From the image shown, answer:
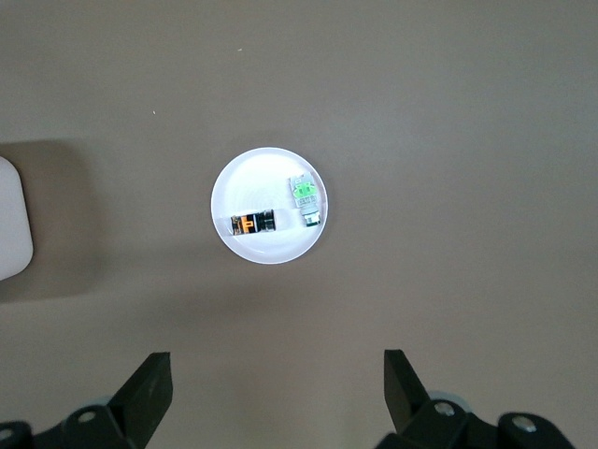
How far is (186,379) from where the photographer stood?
62.1cm

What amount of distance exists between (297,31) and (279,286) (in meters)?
0.41

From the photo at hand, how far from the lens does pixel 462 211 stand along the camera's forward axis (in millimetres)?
588

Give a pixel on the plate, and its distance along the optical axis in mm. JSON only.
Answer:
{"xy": [271, 178], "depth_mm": 580}

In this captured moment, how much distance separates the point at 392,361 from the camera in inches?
5.40

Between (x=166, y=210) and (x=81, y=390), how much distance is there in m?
0.35

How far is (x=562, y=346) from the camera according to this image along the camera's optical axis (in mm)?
615

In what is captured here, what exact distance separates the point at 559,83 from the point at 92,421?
715 mm

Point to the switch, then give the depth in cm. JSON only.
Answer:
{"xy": [252, 224], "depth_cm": 58.5}

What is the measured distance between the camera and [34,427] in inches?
24.79

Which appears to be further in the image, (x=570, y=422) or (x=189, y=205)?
(x=570, y=422)

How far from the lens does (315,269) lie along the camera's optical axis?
1.967ft

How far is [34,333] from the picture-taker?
0.61 m

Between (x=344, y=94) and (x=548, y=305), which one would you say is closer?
(x=344, y=94)

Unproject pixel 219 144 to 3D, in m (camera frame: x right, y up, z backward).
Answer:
(-0.131, 0.130, -0.576)

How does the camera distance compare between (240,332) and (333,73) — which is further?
(240,332)

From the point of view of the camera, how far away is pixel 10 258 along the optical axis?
528 millimetres

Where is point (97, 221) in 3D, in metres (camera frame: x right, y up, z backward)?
(-0.334, 0.008, -0.590)

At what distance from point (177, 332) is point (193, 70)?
42.9 centimetres
